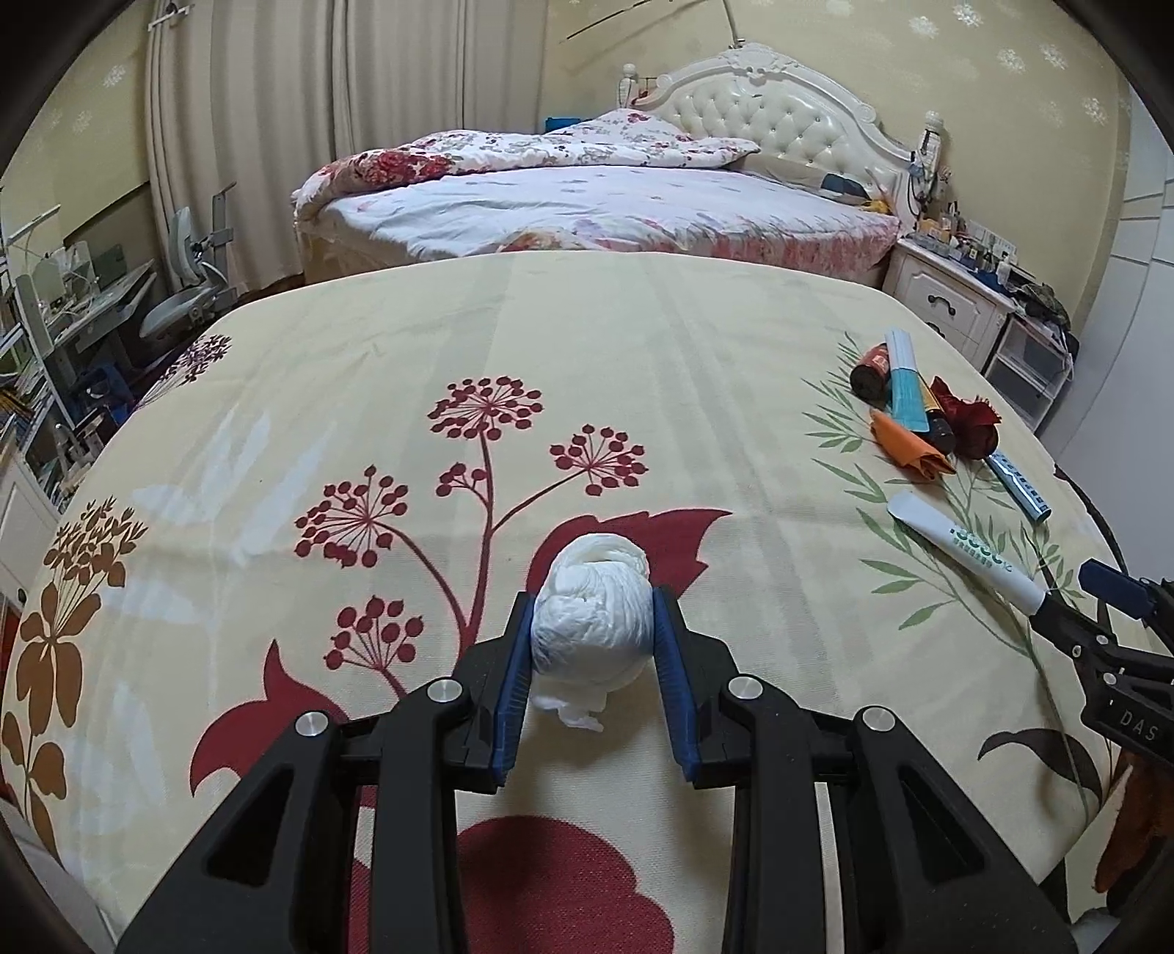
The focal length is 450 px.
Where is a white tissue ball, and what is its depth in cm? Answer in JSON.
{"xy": [593, 607], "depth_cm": 9.8}
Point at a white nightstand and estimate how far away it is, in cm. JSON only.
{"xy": [955, 310], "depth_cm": 115.4}
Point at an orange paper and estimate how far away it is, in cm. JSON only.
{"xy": [902, 445], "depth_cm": 19.4}
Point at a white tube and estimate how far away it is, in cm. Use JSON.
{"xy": [955, 541], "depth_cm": 15.3}
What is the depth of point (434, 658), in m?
0.13
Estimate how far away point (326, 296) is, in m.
0.33
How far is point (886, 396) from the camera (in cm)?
23.8
